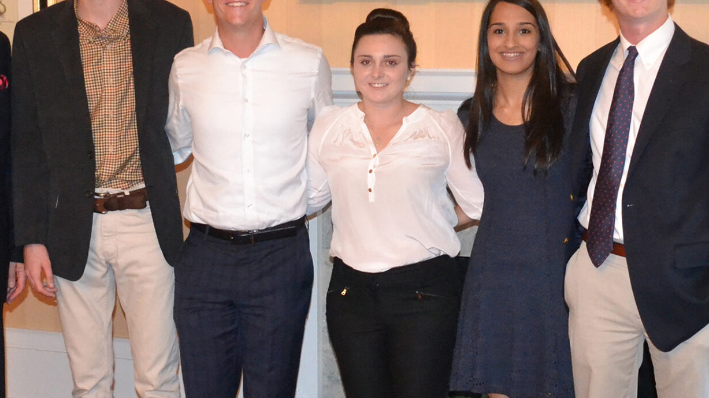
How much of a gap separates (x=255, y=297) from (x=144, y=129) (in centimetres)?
58

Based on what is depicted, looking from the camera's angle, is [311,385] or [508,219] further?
[311,385]

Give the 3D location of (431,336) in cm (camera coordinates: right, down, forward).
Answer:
(20, 35, 238)

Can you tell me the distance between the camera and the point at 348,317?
241 cm

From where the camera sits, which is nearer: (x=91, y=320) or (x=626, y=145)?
(x=626, y=145)

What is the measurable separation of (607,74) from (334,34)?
3.92 ft

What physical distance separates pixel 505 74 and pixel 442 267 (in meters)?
0.56

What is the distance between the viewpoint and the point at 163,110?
2619 millimetres

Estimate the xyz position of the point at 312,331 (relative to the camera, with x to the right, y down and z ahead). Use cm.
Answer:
(-15, 48, 336)

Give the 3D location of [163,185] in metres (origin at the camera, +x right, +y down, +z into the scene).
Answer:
(-0.55, -0.04, 2.61)

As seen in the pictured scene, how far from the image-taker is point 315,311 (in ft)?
10.9

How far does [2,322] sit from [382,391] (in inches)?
44.6

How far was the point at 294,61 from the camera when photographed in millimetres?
2579

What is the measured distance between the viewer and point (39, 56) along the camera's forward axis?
8.59 ft

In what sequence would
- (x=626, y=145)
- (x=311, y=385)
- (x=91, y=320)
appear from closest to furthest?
(x=626, y=145)
(x=91, y=320)
(x=311, y=385)

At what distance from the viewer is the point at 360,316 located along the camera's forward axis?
240 centimetres

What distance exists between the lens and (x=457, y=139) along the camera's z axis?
8.17 ft

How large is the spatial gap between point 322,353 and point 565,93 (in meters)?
1.42

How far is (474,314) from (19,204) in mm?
1325

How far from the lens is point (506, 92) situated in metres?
2.53

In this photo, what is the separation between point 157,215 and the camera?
2609mm

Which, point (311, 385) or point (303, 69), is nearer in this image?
point (303, 69)

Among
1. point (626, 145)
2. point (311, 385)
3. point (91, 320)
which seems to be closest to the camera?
point (626, 145)
